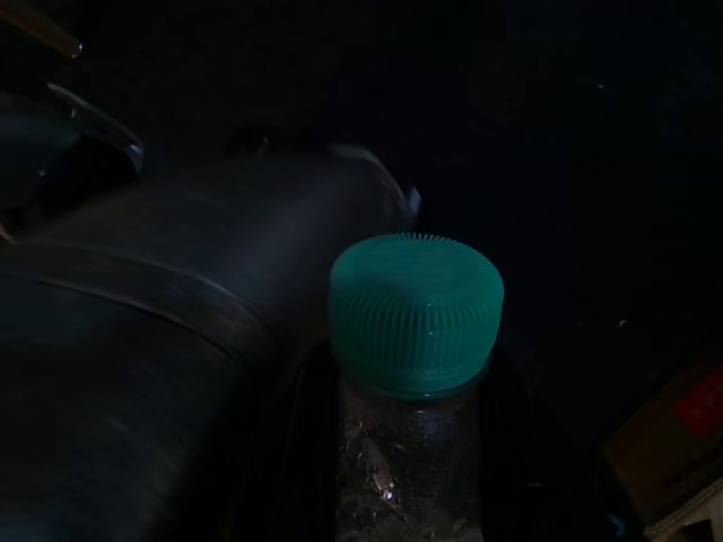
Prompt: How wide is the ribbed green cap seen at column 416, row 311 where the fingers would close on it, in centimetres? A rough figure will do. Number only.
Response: 3

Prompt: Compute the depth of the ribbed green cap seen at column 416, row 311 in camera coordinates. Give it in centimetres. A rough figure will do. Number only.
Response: 7

